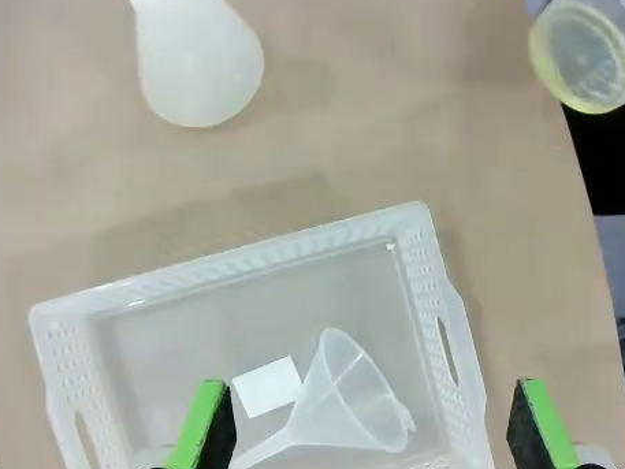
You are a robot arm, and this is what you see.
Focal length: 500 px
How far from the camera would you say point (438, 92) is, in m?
Maybe 0.409 m.
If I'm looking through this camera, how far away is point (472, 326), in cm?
Depth: 38.9 cm.
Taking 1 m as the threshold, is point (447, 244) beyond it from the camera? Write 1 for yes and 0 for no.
0
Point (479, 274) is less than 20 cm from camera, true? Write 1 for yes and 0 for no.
0
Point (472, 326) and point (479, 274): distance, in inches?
Just about 1.7 in.
